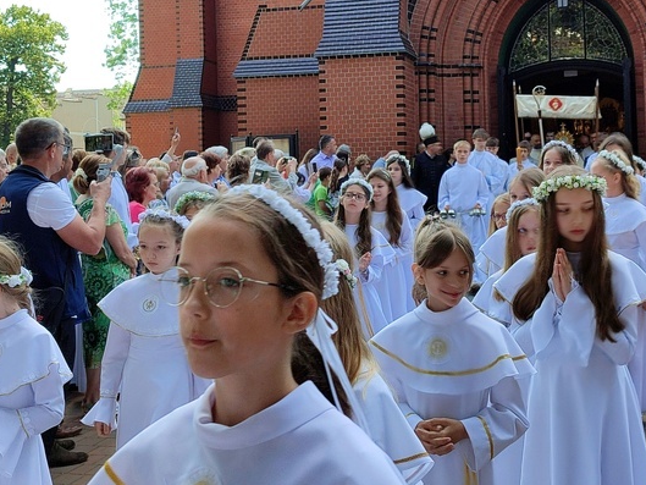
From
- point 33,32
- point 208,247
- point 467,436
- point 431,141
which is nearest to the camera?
point 208,247

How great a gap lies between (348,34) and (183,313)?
663 inches

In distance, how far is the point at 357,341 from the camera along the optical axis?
10.5 feet

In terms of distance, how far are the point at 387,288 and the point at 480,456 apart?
5233mm

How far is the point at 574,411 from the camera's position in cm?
455

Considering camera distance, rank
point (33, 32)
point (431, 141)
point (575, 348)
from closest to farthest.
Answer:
1. point (575, 348)
2. point (431, 141)
3. point (33, 32)

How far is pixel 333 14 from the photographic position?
18.4 metres

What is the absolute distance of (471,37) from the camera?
19377 millimetres

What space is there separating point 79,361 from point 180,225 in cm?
352

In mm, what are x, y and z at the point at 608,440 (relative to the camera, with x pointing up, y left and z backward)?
(-908, -1310, -4527)

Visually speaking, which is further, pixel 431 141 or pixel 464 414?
pixel 431 141

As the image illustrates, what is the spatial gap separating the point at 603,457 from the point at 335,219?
145 inches

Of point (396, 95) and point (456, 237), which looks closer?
point (456, 237)

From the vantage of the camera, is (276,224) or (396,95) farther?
(396,95)

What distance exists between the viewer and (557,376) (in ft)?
15.2

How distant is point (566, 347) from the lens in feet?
14.8

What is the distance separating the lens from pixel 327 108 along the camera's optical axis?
18297mm

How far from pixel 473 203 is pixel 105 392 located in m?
10.3

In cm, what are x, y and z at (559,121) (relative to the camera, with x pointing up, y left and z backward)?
(262, -513, -2124)

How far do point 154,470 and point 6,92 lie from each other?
175 feet

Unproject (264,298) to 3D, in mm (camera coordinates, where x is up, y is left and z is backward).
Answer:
(-113, 118, -1952)

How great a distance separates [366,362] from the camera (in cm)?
321

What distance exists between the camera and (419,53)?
1886 cm
